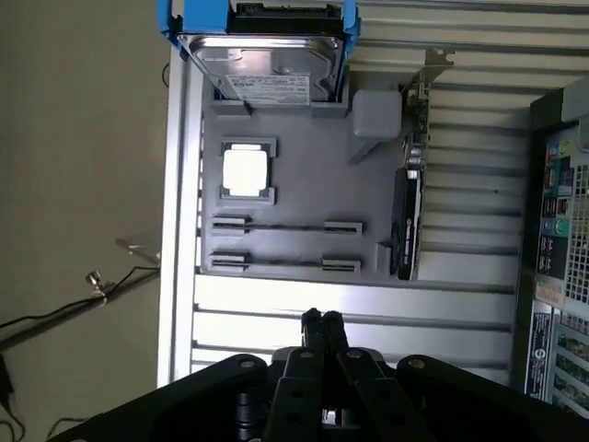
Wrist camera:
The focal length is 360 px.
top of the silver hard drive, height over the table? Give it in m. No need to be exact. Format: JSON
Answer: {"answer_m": 0.15}
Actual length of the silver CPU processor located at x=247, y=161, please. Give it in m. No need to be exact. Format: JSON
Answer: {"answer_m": 0.07}
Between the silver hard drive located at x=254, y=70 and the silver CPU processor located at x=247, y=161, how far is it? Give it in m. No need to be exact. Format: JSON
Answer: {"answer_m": 0.11}
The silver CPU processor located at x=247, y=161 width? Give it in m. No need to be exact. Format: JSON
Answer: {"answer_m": 0.05}
